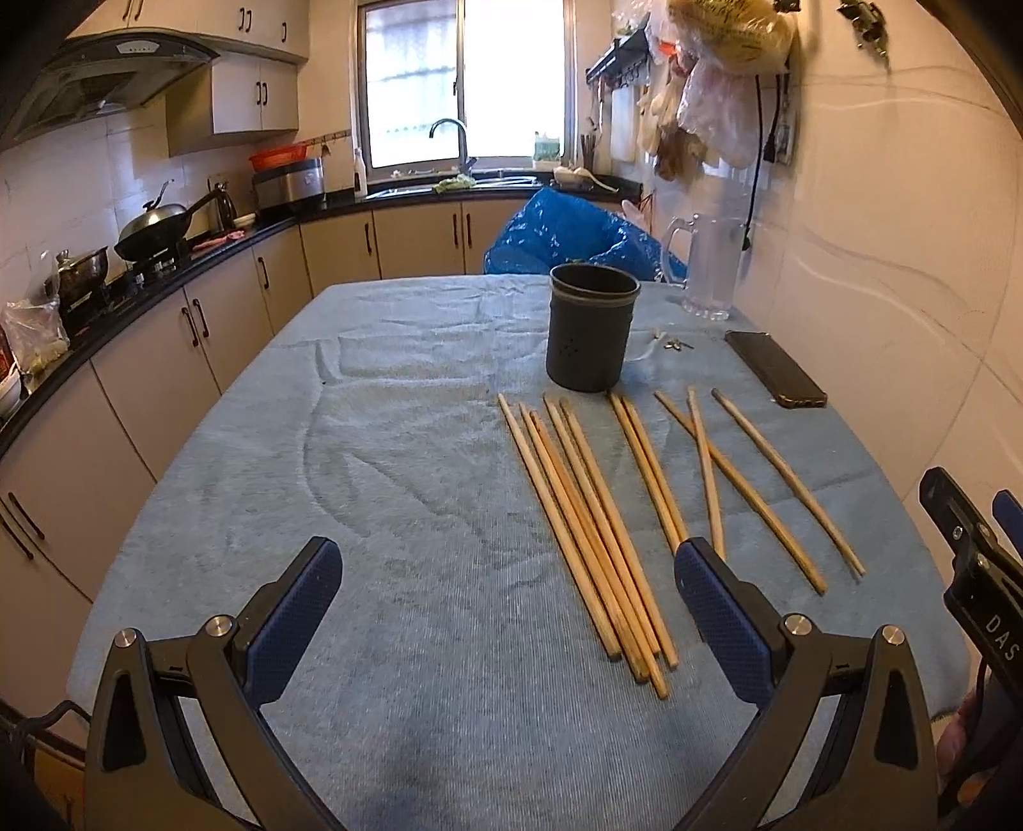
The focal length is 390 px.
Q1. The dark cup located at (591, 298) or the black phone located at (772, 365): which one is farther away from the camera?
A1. black phone

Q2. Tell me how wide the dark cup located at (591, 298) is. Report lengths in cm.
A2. 7.1

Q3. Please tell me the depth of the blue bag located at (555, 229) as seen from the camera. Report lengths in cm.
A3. 82.2

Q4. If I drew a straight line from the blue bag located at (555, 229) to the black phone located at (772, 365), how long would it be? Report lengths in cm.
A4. 60.9

